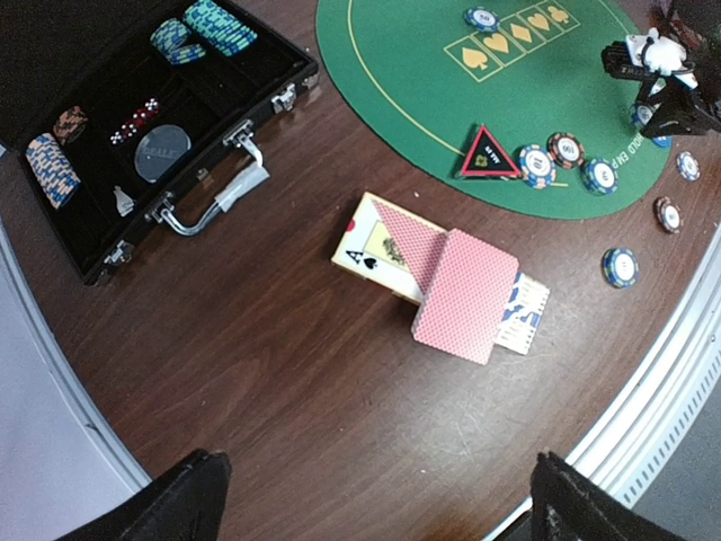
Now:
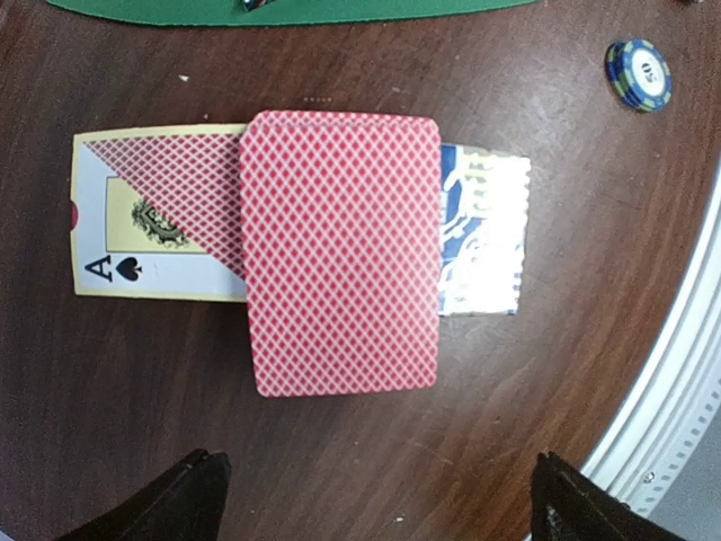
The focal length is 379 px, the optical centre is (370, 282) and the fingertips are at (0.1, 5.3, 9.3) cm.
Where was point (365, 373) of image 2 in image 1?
[459, 347]
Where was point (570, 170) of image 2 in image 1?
[568, 304]
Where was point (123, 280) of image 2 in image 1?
[364, 266]
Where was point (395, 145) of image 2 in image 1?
[502, 263]
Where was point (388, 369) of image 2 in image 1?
[469, 349]
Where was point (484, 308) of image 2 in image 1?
[512, 346]
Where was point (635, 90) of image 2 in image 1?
[614, 274]
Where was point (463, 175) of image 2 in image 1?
[521, 286]
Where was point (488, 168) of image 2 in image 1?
[531, 286]
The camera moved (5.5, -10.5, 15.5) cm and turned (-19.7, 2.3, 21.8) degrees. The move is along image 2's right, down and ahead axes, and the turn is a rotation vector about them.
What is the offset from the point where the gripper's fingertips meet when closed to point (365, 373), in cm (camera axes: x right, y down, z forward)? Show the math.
Match in image 1: (459, 347)
Lens distortion: small
Without the rotation = (459, 347) rotated by (19.7, -2.3, -21.8) degrees = (438, 183)
Disparity in y = 183 − 373 = -190 px
Pixels from centre = 183 − 282 = -99 px
Depth = (focal length × move down − pixels from centre × move ahead) / disparity = (379 × (-10.5) − (-99) × 15.5) / (-190) = (-3979.5 − (-1534.5)) / (-190) = -2445 / (-190) = 12.9 cm
Right of the camera = (x − centre x) × depth / focal length = (365 − 370) × 12.9 / 379 = -0.2 cm
Down from the camera = (y − centre y) × depth / focal length = (373 − 282) × 12.9 / 379 = 3.1 cm
From the fingertips = (right, down, depth) − fingertips = (-0.2, 3.1, 12.9) − (0.1, 5.3, 9.3) = (-0.3, -2.2, 3.6) cm
Between the fingers? no
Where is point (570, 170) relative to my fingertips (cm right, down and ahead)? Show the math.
Match in image 1: (568, 304)
Lens distortion: large, but it mostly cancels out here
Without the rotation = (568, 304) rotated by (19.7, -2.3, -21.8) degrees = (531, 96)
Disparity in y = 96 − 170 = -74 px
Pixels from centre = 96 − 282 = -186 px
Depth = (focal length × move down − pixels from centre × move ahead) / disparity = (379 × (-10.5) − (-186) × 15.5) / (-74) = (-3979.5 − (-2883)) / (-74) = -1096.5 / (-74) = 14.8 cm
Right of the camera ≈ 8.9 cm
Down from the camera ≈ -5.0 cm
From the fingertips = (right, down, depth) − fingertips = (8.9, -5.0, 14.8) − (0.1, 5.3, 9.3) = (8.8, -10.3, 5.5) cm
Between the fingers? no
